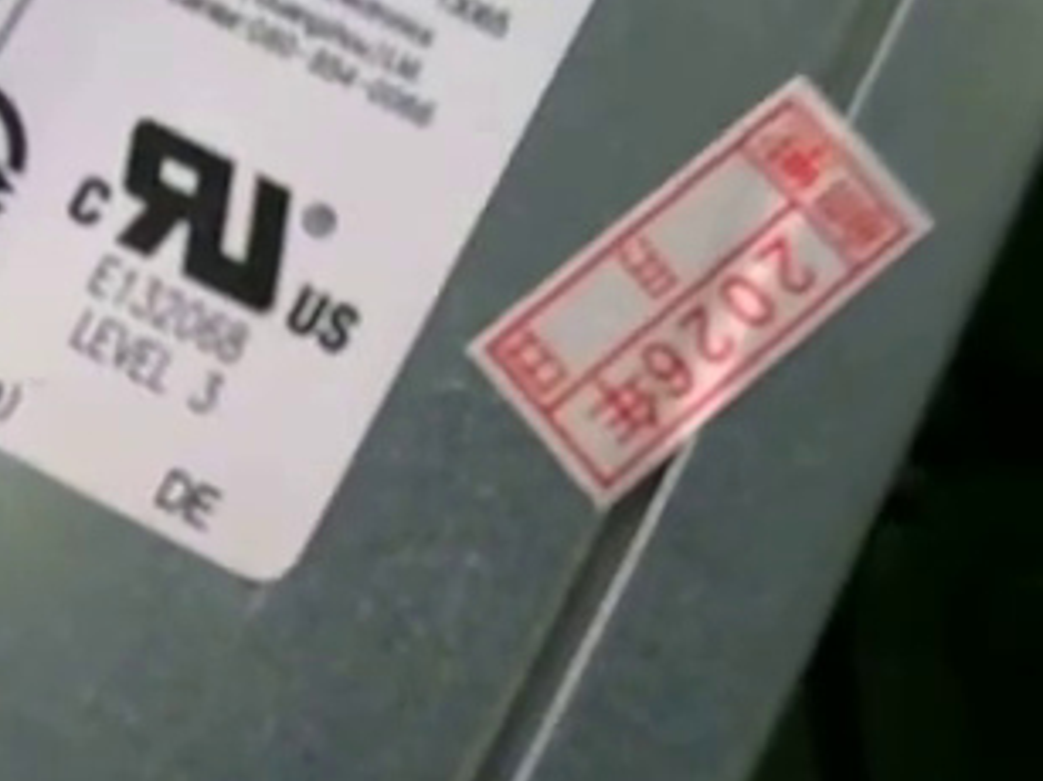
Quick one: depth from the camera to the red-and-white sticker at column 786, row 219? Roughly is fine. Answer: It's 5cm away.
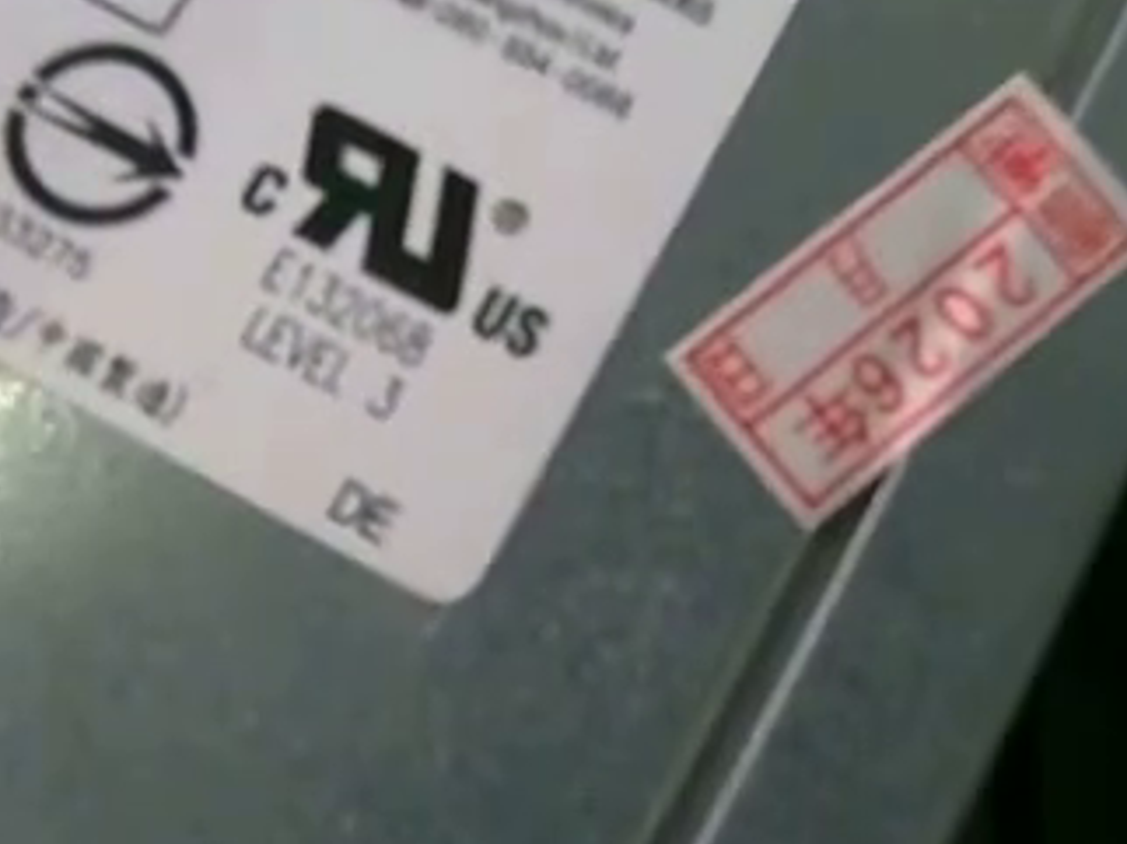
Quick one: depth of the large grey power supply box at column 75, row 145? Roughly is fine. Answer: It's 4cm away.
